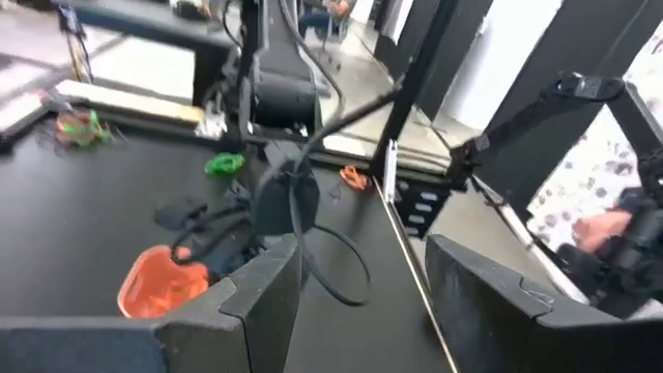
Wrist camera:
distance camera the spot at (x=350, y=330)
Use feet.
1.6 feet
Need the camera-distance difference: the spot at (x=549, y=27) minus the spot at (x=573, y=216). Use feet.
1.8 feet
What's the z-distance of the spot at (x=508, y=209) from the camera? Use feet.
9.0 feet
